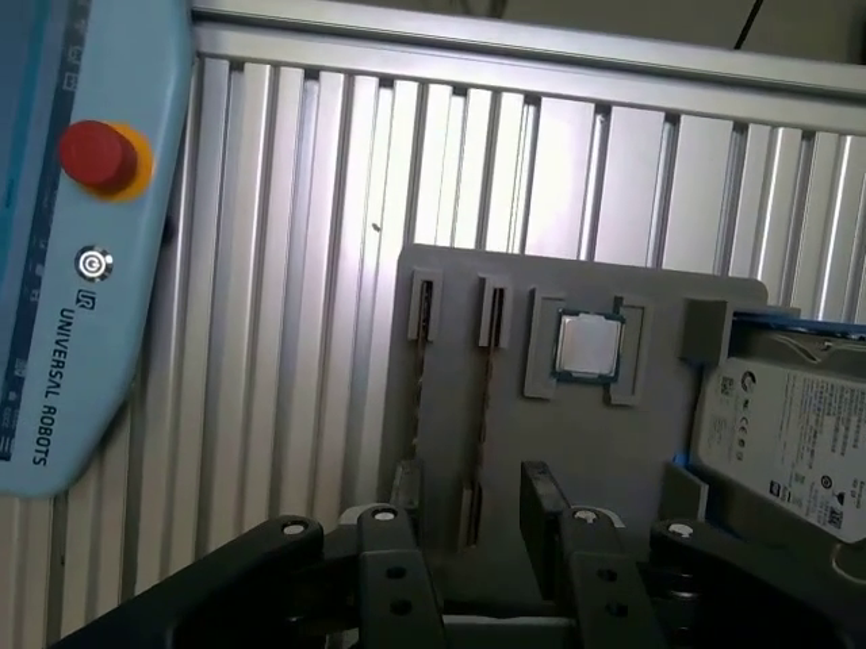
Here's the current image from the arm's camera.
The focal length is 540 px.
Give me the signed offset of the dark strip from the camera along each of the axes x right, y down, z forward, in mm. (-8, 42, 292)
Find the blue bracket in the camera frame (x right, y down, z forward) and report its coordinates in mm. (132, 84, 278)
Report the vector from the camera to the square processor chip as three numbers in mm, with axes x right, y down, z forward. (82, 8, 282)
